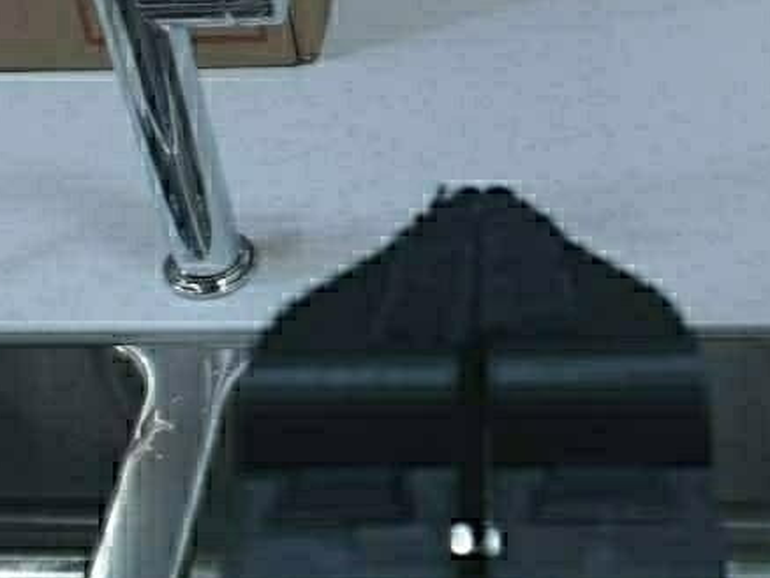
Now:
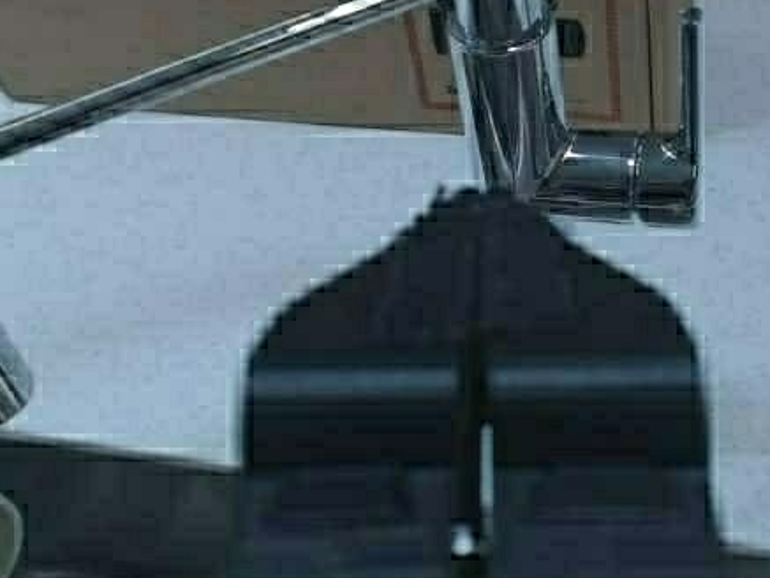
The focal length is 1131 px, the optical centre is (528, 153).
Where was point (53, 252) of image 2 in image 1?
out of view
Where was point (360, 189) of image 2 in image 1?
[27, 117]
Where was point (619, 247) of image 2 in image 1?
[266, 133]
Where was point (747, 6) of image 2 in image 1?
out of view
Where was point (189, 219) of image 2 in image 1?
out of view
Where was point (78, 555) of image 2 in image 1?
out of view
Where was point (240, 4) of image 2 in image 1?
out of view
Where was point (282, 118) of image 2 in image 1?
out of view
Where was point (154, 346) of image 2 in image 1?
out of view
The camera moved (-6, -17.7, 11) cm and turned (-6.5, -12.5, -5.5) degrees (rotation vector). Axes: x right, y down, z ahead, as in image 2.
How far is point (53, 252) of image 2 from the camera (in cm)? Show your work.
In image 1: out of view, so can't triangulate
Depth by eye: about 75.5 cm
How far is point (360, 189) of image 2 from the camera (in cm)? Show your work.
In image 1: (27, 117)
Lens distortion: small
With the camera's turn undone = (27, 117) rotated by (6.5, 12.5, 5.5) degrees = (307, -40)
Shift in y = -40 - 189 = -229 px
Pixels from centre = -40 - 153 = -193 px
Depth = (focal length * move down - pixels from centre * move ahead) / shift = (1131 * (-17.7) - (-193) * 11) / (-229) = (-20018.7 - (-2123)) / (-229) = -17895.7 / (-229) = 78.1 cm
